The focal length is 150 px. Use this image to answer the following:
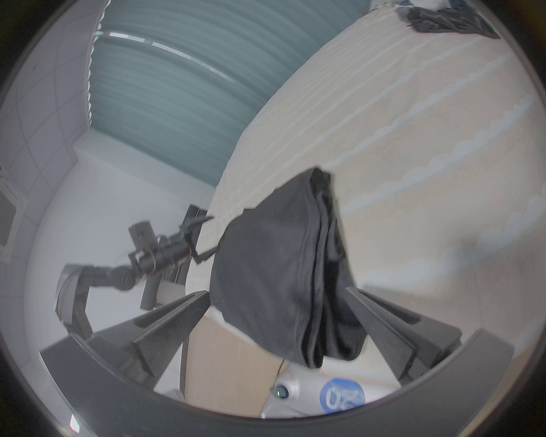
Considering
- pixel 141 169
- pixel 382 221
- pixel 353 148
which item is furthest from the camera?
pixel 141 169

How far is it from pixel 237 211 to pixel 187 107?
5.746 feet

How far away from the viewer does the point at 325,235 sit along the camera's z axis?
131mm

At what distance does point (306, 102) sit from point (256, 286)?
465 millimetres

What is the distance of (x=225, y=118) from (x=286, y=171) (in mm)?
1666

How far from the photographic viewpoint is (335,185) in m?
0.166

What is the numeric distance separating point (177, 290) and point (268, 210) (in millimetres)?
2291

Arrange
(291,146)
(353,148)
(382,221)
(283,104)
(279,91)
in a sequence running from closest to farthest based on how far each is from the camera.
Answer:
(382,221) < (353,148) < (291,146) < (283,104) < (279,91)

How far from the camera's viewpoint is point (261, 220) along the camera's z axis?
0.730 ft

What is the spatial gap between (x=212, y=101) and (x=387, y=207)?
1860mm

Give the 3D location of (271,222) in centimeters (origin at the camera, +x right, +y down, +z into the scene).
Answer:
(-0.1, 0.5, 19.8)

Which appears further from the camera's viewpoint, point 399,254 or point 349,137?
point 349,137

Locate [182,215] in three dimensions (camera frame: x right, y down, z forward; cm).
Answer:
(-150.5, -5.7, 223.0)

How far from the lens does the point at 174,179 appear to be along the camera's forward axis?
6.646ft

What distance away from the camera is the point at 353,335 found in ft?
0.273

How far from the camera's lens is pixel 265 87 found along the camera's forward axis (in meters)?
1.141

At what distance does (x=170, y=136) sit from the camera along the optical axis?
158.4 centimetres

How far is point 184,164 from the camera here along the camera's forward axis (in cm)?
202.5

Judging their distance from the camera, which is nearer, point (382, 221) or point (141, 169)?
point (382, 221)

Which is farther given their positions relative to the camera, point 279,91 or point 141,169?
point 141,169

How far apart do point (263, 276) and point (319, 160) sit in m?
0.183

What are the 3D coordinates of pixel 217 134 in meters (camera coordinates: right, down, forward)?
(-0.684, -1.046, 1.615)

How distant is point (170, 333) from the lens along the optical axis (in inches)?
1.84
